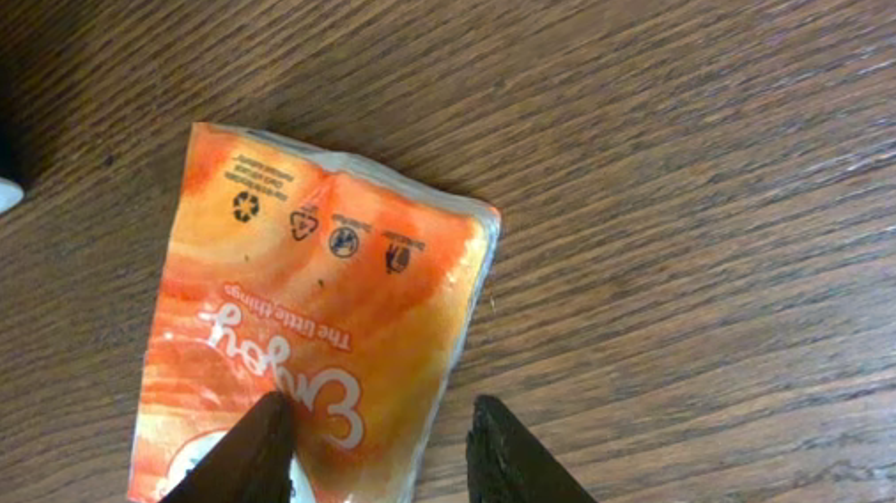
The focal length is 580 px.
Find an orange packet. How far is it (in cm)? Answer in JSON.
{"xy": [330, 257], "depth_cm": 9.8}
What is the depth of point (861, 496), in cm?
9.3
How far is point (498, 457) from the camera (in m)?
0.072
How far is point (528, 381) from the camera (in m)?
0.109
